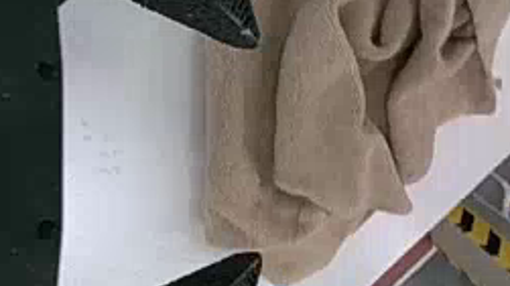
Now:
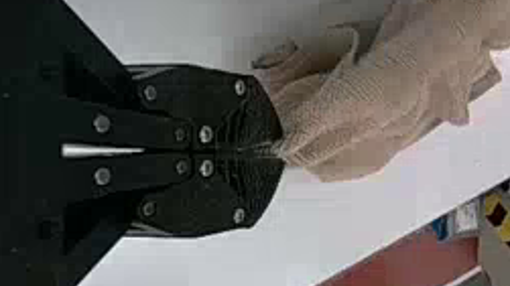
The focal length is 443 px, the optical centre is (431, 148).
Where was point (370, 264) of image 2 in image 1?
hidden
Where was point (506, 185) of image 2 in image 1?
hidden
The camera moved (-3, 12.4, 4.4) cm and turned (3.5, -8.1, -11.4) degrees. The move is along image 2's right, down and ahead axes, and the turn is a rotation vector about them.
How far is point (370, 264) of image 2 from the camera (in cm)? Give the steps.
Same point in image 1: hidden, so can't triangulate
Depth ≈ 232.2 cm
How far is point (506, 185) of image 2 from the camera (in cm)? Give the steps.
Same point in image 1: hidden, so can't triangulate
Depth ≈ 245.6 cm
